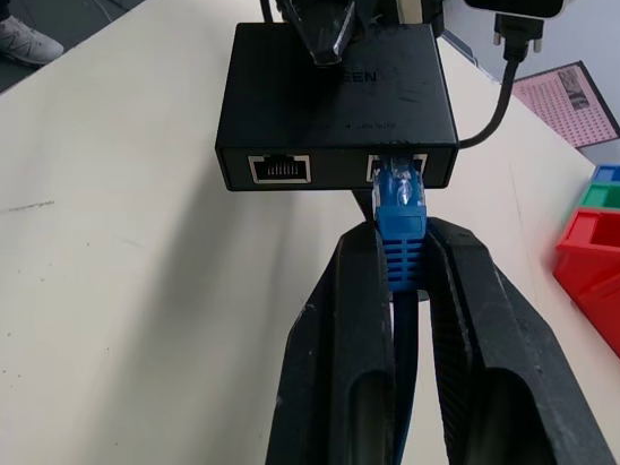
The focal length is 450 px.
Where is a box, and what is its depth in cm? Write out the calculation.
Position in the image: (339, 92)
Edge pixels: (222, 106), (450, 106)
Size in pixels = 450 − 222 = 228 px
Physical size ≈ 5.9 cm
Distance from the camera = focal length × physical size / size in pixels = 450 × 5.9 / 228 = 11.6 cm
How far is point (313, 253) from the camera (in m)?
0.26
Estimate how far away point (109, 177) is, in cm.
20.5
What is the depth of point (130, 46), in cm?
25.8
